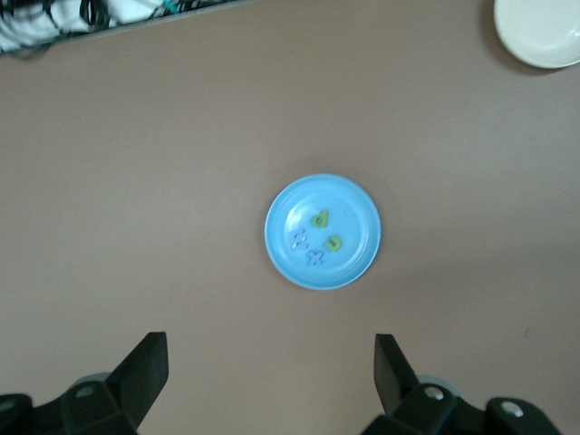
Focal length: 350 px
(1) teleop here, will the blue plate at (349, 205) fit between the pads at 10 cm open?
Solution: Nope
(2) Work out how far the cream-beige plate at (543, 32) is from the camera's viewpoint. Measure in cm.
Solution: About 60.6 cm
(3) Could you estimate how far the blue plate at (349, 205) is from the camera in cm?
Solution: About 62.5 cm
